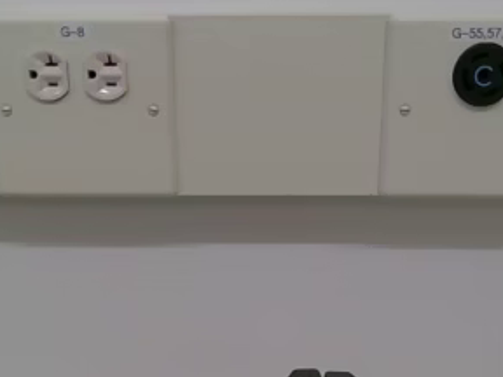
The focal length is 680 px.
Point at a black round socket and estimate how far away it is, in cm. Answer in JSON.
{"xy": [484, 70], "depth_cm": 37.9}
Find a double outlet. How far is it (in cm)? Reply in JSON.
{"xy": [46, 67], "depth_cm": 37.9}
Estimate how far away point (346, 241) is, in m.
0.447
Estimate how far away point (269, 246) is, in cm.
44.8
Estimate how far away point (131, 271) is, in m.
0.455
